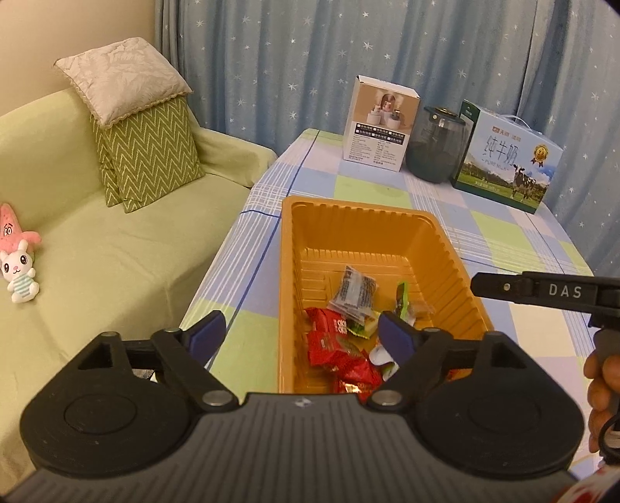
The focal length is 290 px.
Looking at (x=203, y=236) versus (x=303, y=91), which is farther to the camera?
(x=303, y=91)

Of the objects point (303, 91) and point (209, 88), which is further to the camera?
point (209, 88)

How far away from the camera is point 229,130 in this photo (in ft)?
3.946

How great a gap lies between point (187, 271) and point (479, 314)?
0.752 metres

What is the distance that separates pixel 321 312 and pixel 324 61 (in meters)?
0.909

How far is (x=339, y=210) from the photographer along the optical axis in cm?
36.5

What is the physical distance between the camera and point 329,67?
2.824 ft

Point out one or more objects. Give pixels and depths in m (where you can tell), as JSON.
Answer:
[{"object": "plush toy", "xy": [19, 263]}, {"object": "grey printed packet", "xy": [354, 288], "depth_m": 0.302}, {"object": "orange plastic tray", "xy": [350, 206], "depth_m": 0.364}, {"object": "green sofa", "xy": [96, 247], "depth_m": 0.761}]

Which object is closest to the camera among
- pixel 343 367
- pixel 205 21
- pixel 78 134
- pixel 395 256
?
pixel 343 367

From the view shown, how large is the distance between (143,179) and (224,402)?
1.058 m

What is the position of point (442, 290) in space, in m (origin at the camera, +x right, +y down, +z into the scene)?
(0.168, 0.055, 0.318)

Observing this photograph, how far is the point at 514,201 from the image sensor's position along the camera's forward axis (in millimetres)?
590

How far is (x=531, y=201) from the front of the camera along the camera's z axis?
0.576m

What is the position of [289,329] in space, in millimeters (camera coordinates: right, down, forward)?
(-11, 66, 219)

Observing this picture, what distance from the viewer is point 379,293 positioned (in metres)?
0.344

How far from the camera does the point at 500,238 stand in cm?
47.7

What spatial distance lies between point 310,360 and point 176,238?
29.56 inches

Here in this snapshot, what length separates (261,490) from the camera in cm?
3.5
